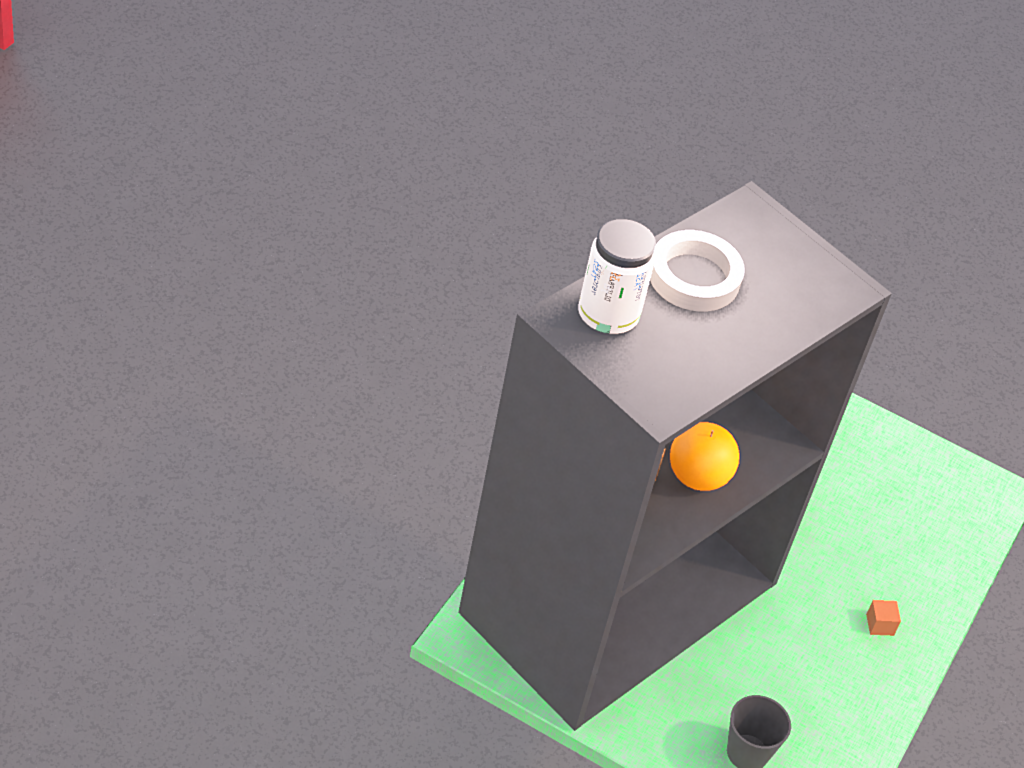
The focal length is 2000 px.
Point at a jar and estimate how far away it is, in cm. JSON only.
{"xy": [617, 276], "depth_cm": 215.2}
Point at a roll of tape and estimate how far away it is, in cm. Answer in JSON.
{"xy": [693, 293], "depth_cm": 225.1}
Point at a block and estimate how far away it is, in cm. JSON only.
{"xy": [883, 617], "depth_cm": 270.3}
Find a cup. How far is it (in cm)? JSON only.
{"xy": [756, 731], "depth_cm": 257.9}
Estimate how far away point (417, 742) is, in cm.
356.8
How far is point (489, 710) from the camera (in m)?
3.632
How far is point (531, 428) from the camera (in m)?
2.311
